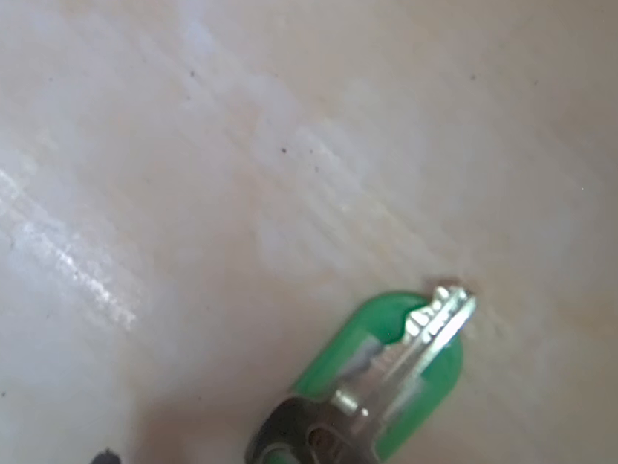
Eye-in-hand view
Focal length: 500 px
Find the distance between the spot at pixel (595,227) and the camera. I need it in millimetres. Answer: 103 mm.
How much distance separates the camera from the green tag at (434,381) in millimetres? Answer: 106 mm.
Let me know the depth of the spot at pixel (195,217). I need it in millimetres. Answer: 95 mm.
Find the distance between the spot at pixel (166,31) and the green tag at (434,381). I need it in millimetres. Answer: 81 mm.
